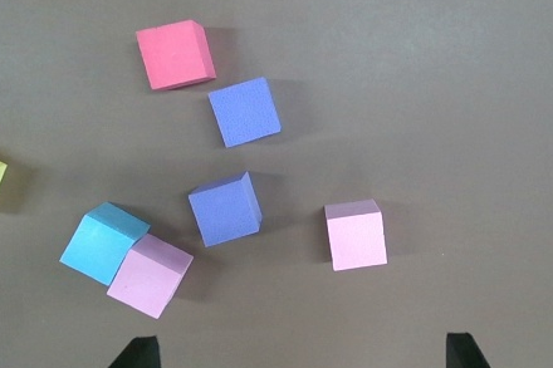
<question>The purple block at [353, 221] width in mm? Return JSON.</question>
<answer>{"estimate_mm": 58}</answer>
<question>Would the pink cube at [175, 50] make it through a 140 millimeters-wide passage? Return JSON.</question>
<answer>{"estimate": true}</answer>
<question>How far should the jaws open to grab the light blue block at [108, 230] in mm? Return JSON.</question>
<answer>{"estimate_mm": 57}</answer>
<question>Please estimate how far the light blue block at [108, 230] lies from the purple block at [353, 221]. Answer in mm. Return JSON.</question>
<answer>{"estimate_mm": 265}</answer>
